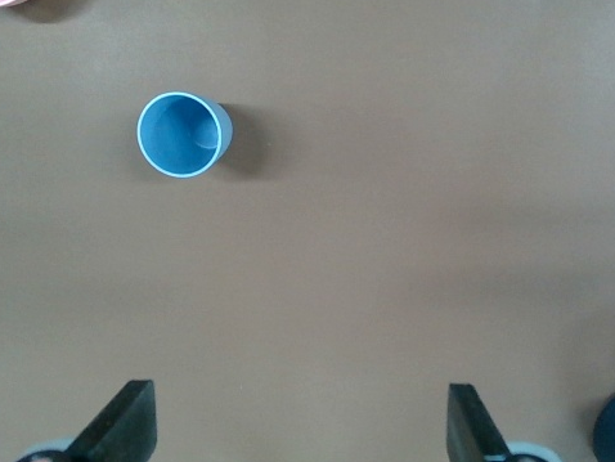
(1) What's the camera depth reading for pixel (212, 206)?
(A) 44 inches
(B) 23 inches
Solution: (B)
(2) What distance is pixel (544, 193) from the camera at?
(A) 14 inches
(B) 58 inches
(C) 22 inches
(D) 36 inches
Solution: (C)
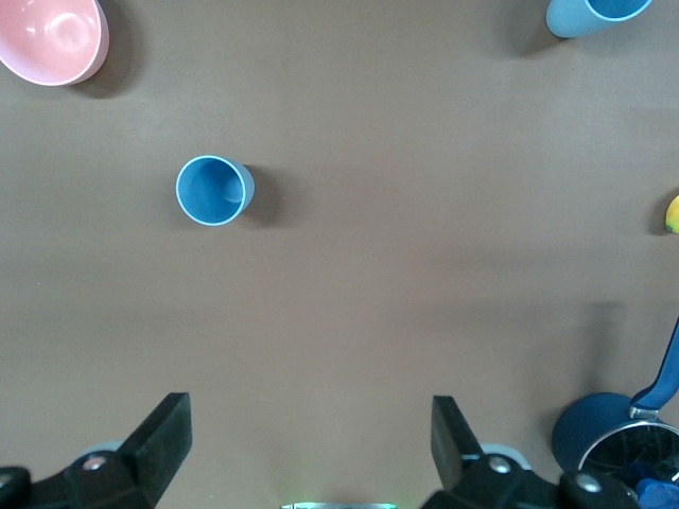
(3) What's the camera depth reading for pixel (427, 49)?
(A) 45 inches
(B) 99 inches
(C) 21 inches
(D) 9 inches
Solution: (C)
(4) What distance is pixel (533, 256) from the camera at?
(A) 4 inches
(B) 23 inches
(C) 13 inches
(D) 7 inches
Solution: (B)
